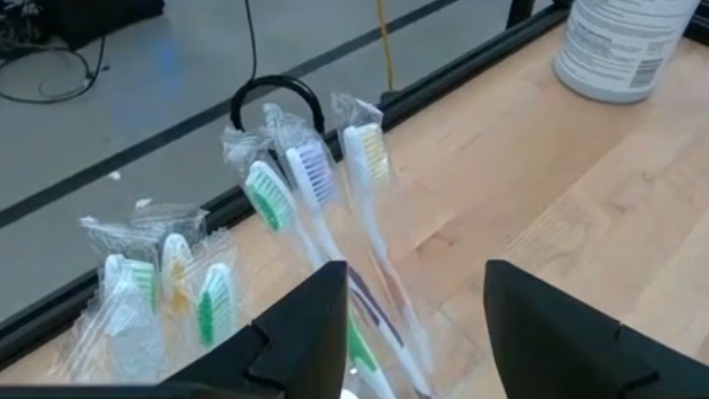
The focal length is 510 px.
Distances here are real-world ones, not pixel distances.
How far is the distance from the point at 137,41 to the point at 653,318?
2225 mm

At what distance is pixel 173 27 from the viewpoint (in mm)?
2200

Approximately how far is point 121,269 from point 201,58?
2.044 m

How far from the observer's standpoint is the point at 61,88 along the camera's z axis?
1919mm

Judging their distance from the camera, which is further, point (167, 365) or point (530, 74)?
point (530, 74)

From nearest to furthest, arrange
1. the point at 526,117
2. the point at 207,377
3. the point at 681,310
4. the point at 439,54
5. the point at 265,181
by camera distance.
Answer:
the point at 207,377 < the point at 265,181 < the point at 681,310 < the point at 526,117 < the point at 439,54

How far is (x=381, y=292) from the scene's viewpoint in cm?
25.6

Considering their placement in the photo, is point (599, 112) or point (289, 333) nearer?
point (289, 333)

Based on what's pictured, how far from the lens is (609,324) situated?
75 mm

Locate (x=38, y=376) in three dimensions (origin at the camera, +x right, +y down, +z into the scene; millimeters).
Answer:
(-198, 111, 323)

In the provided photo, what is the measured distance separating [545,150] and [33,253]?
57.02 inches

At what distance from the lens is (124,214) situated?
1511 millimetres

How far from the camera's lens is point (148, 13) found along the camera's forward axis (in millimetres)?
2250

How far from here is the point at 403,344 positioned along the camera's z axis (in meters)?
0.268

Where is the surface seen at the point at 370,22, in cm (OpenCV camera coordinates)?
(7.3, -77.7, 221.7)

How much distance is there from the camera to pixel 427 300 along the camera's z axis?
1.173 ft

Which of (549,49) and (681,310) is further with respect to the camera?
(549,49)

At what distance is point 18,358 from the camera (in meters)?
0.329

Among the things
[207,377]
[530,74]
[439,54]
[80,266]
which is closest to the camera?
[207,377]

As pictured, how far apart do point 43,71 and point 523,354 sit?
7.661 ft

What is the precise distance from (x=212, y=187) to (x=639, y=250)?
1.366 m

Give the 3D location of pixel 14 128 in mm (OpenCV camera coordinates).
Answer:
(-1178, -248, 1771)

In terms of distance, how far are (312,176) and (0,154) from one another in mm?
1867
